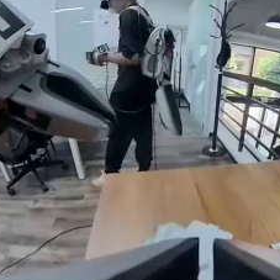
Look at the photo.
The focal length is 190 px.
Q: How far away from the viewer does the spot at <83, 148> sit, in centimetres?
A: 273.7 centimetres, roughly.
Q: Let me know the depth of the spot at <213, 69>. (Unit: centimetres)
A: The spot at <213, 69> sits about 226.9 centimetres away.
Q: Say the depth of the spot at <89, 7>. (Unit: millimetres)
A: It's roughly 2219 millimetres from the lens.
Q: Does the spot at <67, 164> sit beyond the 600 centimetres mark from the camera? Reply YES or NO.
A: NO
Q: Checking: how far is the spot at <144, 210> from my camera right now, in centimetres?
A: It's about 45.3 centimetres away.
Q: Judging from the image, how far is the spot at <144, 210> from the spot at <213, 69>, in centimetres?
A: Somewhere around 233.0 centimetres.
